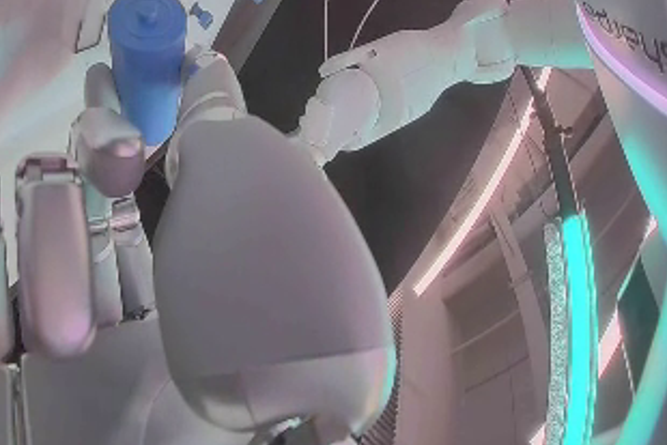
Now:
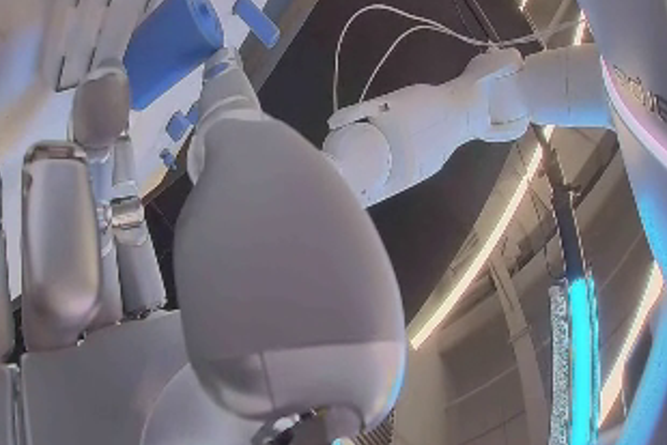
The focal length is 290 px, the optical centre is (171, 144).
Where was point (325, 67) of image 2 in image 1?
[316, 20]
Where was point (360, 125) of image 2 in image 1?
[350, 71]
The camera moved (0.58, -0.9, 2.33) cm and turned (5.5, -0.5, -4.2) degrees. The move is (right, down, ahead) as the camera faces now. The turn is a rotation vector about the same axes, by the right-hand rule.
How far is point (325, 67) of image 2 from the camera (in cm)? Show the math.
In image 1: (316, 20)
Lens distortion: too large to triangulate
Estimated depth ~ 68.0 cm
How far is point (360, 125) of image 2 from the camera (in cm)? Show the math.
In image 1: (350, 71)
Lens distortion: too large to triangulate
Estimated depth ~ 32.8 cm
